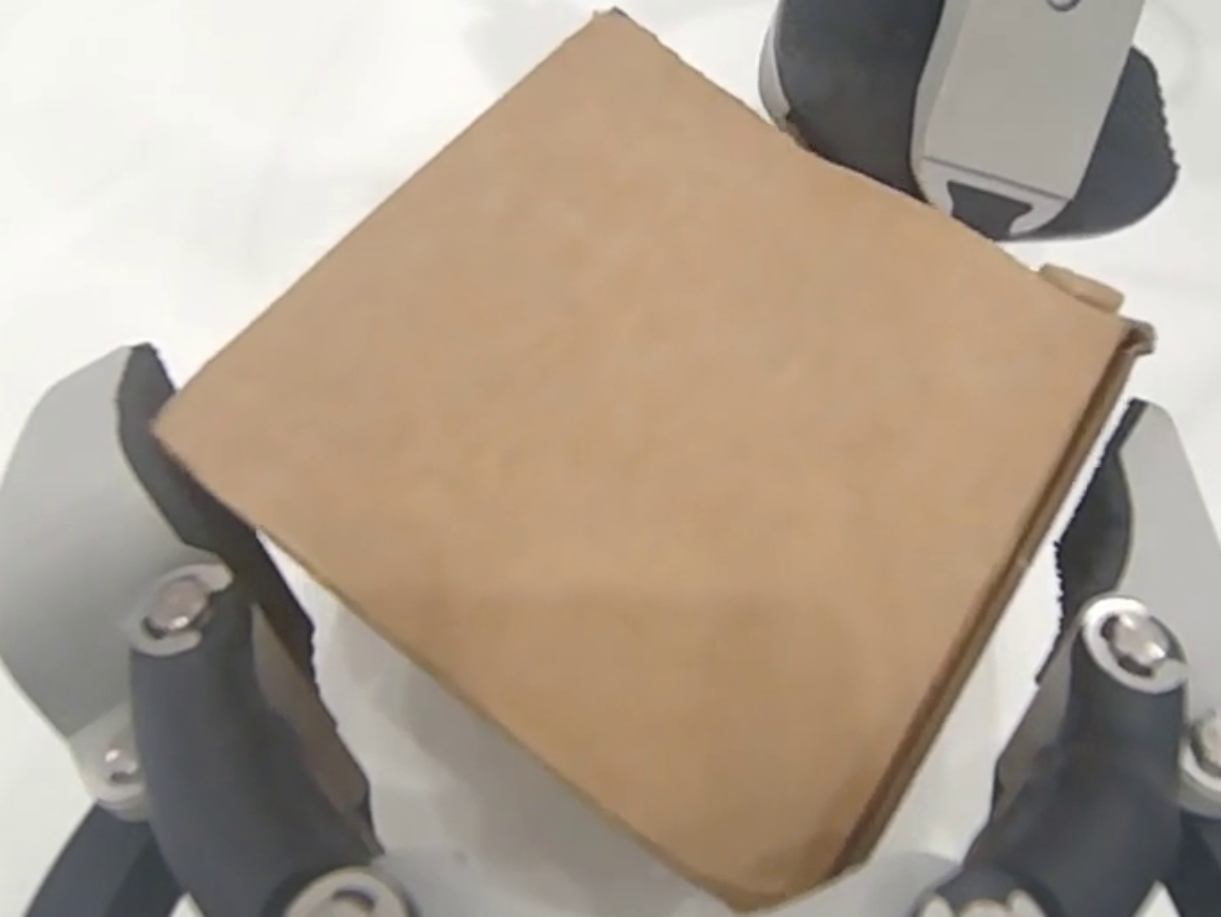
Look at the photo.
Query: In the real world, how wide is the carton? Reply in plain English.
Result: Somewhere near 8.6 cm.
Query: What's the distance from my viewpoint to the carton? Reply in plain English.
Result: Around 8.7 cm.
